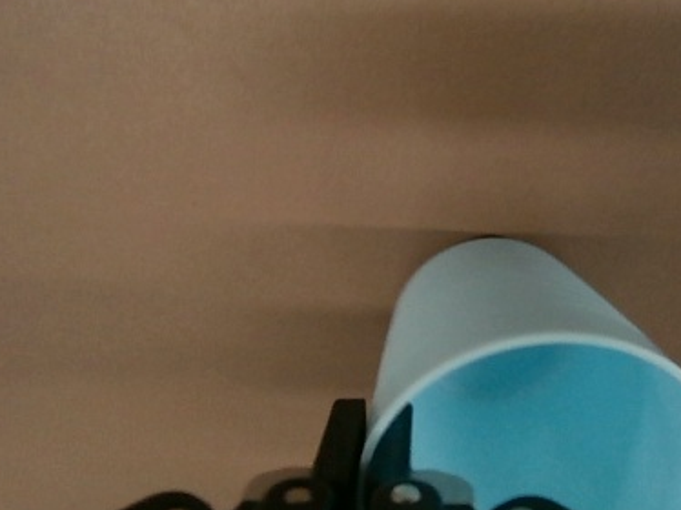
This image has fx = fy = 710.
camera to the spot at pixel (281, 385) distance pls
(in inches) 8.8 in
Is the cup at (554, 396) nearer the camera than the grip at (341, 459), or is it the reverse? the grip
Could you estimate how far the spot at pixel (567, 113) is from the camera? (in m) 0.188 m
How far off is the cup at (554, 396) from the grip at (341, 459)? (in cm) 9.3 cm
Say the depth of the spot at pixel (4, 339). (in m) 0.227 m
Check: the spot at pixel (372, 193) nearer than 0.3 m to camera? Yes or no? yes
